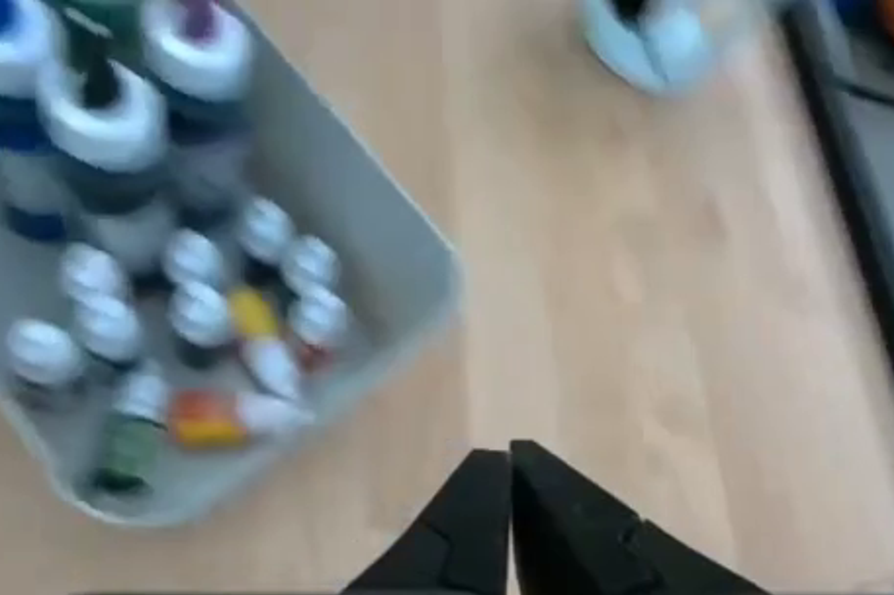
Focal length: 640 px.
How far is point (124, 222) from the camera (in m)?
0.228
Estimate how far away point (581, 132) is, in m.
0.390
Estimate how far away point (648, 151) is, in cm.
40.5
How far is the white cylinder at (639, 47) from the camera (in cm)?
39.8
